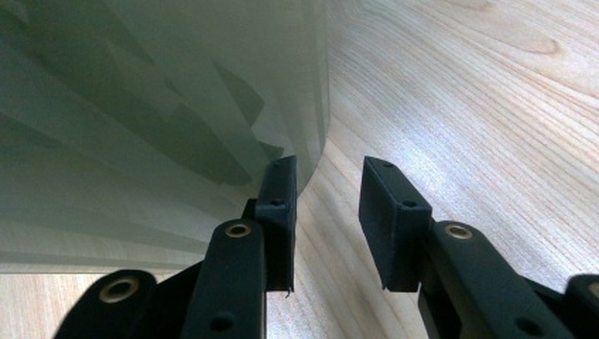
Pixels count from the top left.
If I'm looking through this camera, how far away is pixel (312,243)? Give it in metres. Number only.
0.132
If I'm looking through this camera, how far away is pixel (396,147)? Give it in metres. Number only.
0.142
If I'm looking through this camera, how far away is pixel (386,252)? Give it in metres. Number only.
0.079
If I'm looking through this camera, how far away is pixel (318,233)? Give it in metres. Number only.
0.133
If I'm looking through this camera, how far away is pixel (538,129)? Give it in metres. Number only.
0.132
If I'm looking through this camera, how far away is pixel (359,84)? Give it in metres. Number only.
0.162
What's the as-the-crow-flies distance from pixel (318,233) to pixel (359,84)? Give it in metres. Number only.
0.082
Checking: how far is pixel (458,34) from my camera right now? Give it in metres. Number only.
0.162
